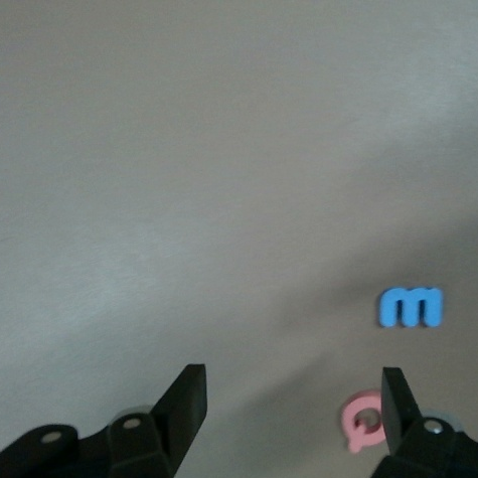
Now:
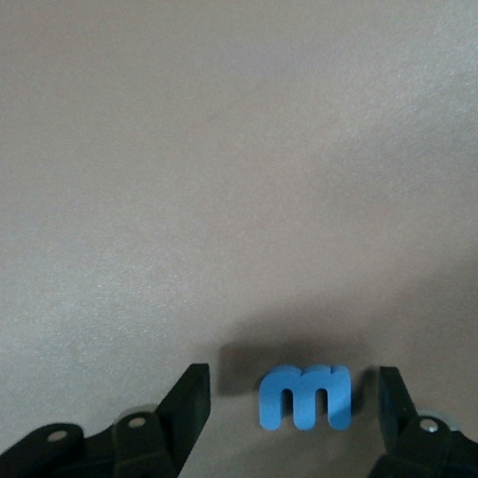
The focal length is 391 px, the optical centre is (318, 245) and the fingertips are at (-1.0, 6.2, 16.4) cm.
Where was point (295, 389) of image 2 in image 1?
[405, 300]
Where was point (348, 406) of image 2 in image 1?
[439, 310]
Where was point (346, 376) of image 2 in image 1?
[437, 292]
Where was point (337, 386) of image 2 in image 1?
[433, 298]
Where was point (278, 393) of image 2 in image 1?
[393, 304]
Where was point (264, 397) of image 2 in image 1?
[385, 306]
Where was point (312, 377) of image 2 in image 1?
[416, 292]
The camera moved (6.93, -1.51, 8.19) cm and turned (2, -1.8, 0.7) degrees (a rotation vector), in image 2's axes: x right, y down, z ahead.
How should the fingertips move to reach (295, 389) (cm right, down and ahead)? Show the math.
In image 1: (405, 300)
Lens distortion: small
Without the rotation = (405, 300) rotated by (-2, 1.8, -0.7) degrees = (419, 313)
Disparity in x = 419 − 295 = 124 px
Pixels from centre = 419 − 318 = 101 px
Depth = (focal length × move right − pixels from centre × move ahead) ÷ disparity = (391 × 6.93 − 101 × 8.19) ÷ 124 = (2709.63 − 827.19) ÷ 124 = 1882.44 ÷ 124 = 15.2 cm
Right of the camera = (x − centre x) × depth ÷ focal length = (295 − 318) × 15.2 ÷ 391 = -0.9 cm
Down from the camera = (y − centre y) × depth ÷ focal length = (389 − 245) × 15.2 ÷ 391 = 5.6 cm
From the fingertips = (right, down, depth) − fingertips = (-0.9, 5.6, 15.2) − (-1.0, 6.2, 16.4) = (0.1, -0.6, -1.2) cm
Between the fingers? yes
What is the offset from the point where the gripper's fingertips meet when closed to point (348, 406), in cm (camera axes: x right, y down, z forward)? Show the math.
In image 1: (439, 310)
Lens distortion: small
Without the rotation = (439, 310) rotated by (-2, 1.8, -0.7) degrees = (454, 323)
Disparity in x = 454 − 348 = 106 px
Pixels from centre = 454 − 318 = 136 px
Depth = (focal length × move right − pixels from centre × move ahead) ÷ disparity = (391 × 6.93 − 136 × 8.19) ÷ 106 = (2709.63 − 1113.84) ÷ 106 = 1595.79 ÷ 106 = 15.1 cm
Right of the camera = (x − centre x) × depth ÷ focal length = (348 − 318) × 15.1 ÷ 391 = 1.2 cm
Down from the camera = (y − centre y) × depth ÷ focal length = (406 − 245) × 15.1 ÷ 391 = 6.2 cm
From the fingertips = (right, down, depth) − fingertips = (1.2, 6.2, 15.1) − (-1.0, 6.2, 16.4) = (2.2, 0.0, -1.3) cm
Between the fingers? maybe
